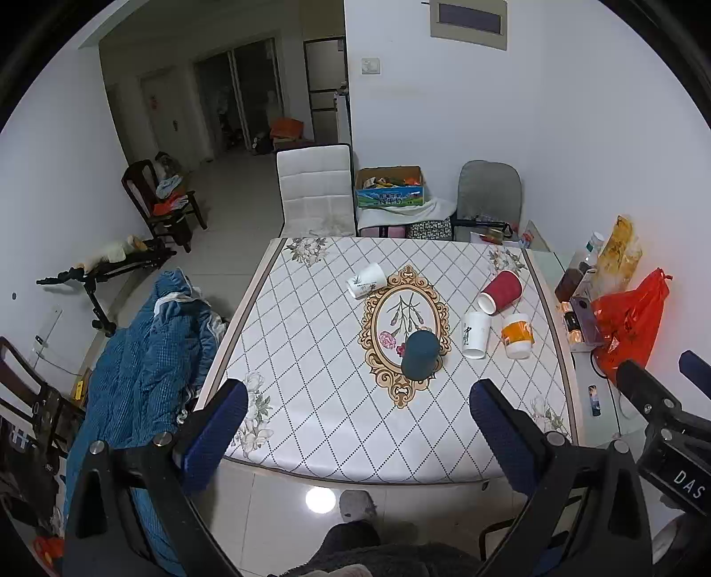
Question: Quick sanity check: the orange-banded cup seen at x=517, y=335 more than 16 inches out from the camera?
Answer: yes

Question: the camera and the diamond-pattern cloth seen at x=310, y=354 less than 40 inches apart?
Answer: yes

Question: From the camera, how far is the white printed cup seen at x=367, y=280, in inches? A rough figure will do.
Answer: 26 inches

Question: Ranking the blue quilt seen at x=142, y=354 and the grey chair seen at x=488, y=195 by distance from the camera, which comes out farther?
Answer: the grey chair

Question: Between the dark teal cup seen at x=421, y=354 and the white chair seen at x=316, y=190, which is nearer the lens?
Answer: the dark teal cup

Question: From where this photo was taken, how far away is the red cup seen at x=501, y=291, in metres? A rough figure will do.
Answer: 0.61 metres

